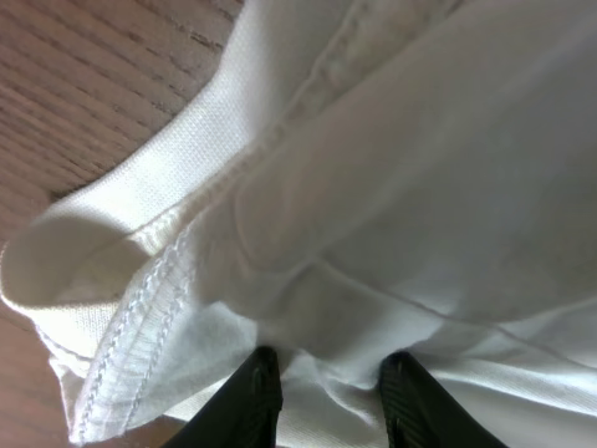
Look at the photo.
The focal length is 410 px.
Q: What depth would a depth sensor at the camera report for the surface at <61, 161> (millimeters)? Leave out the unit.
A: 80
Q: How much more distant than the surface at <453, 79> is the surface at <67, 148> (millimeters)? Leave out the unit.
A: 28
Q: please estimate depth for the surface at <35, 276>
Answer in millimeters. Leave out the unit.
A: 96
Q: How far is the surface at <425, 312> from me, looking through this camera (millimeters)? Leave out the unit.
A: 74
Q: Camera-to-surface at <100, 135> range (millimeters)? Leave out the unit.
A: 74
Q: Range to the surface at <322, 393> (millimeters)? Leave out the unit.
A: 96
